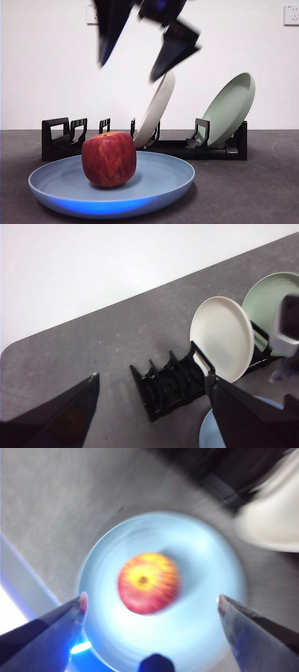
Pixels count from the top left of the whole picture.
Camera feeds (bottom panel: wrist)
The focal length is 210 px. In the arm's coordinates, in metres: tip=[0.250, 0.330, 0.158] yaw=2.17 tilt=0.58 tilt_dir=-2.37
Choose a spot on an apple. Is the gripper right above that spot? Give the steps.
Apple: at (148, 582)
Spot straight below the gripper: (161, 600)
Error right in the image ≈ -0.012 m
Error up in the image ≈ 0.018 m
Image right, in the arm's axes = (cos(yaw), sin(yaw)) = (cos(2.17), sin(2.17)) = (-0.564, 0.826)
Image up, in the arm's axes = (-sin(yaw), cos(yaw)) = (-0.826, -0.564)
Move = error right × image right + error up × image up = -0.012 × (-0.564, 0.826) + 0.018 × (-0.826, -0.564) = (-0.008, -0.020) m
New position = tip + move = (0.250, 0.330) + (-0.008, -0.020) = (0.242, 0.310) m
Length of the move = √((-0.008)² + (-0.020)²) = 0.022 m
Lined up (within 0.02 m)? 0.022 ≥ 0.02, so no
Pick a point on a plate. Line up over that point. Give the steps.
Plate: at (205, 565)
Spot straight below the gripper: (161, 600)
Error right in the image ≈ 0.053 m
Error up in the image ≈ 0.045 m
Image right, in the arm's axes = (cos(yaw), sin(yaw)) = (cos(2.17), sin(2.17)) = (-0.564, 0.826)
Image up, in the arm's axes = (-sin(yaw), cos(yaw)) = (-0.826, -0.564)
Move = error right × image right + error up × image up = 0.053 × (-0.564, 0.826) + 0.045 × (-0.826, -0.564) = (-0.067, 0.018) m
New position = tip + move = (0.250, 0.330) + (-0.067, 0.018) = (0.183, 0.348) m
Length of the move = √((-0.067)² + 0.018²) = 0.069 m
Lined up before the move (within 0.02 m)? 0.069 ≥ 0.02, so no
